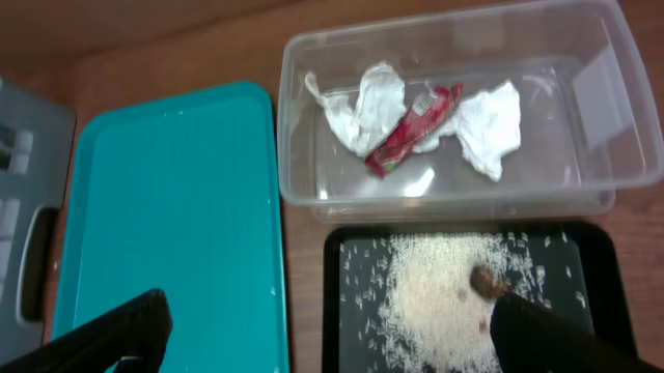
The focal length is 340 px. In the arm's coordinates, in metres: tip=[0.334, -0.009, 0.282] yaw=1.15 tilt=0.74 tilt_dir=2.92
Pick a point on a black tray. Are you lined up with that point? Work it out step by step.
Black tray: pixel (591, 259)
Spot straight below the gripper: (376, 293)
Offset right in the picture ≈ 0.211 m
Offset up in the picture ≈ 0.032 m
Picture right, in the arm's axes = (cos(yaw), sin(yaw)) = (cos(1.15), sin(1.15)) = (0.408, 0.913)
Picture up, in the arm's axes = (-sin(yaw), cos(yaw)) = (-0.913, 0.408)
Move = offset right * picture right + offset up * picture up = 0.211 * (0.408, 0.913) + 0.032 * (-0.913, 0.408) = (0.057, 0.206) m
Goal = tip + move = (0.334, -0.009) + (0.057, 0.206) = (0.391, 0.197) m
Length of the move = sqrt(0.057^2 + 0.206^2) = 0.214 m
Lined up (within 0.02 m)? 0.214 >= 0.02, so no
